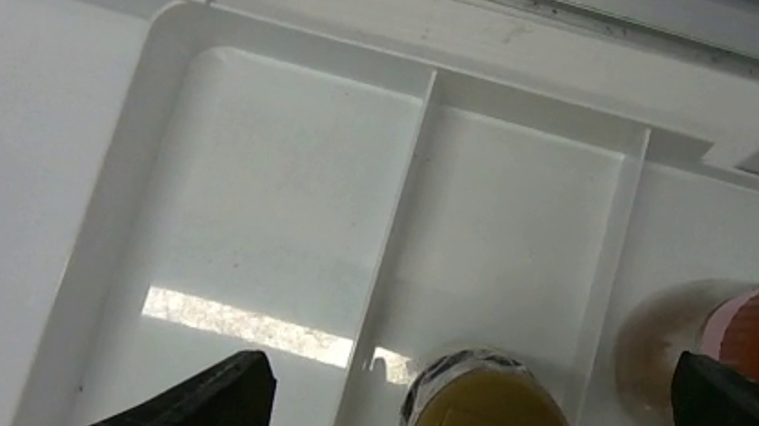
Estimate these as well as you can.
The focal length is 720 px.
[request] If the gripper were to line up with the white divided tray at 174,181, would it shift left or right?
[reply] Left
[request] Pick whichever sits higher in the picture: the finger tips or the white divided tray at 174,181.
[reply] The white divided tray at 174,181
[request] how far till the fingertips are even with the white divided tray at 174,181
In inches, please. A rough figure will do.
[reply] 5 inches
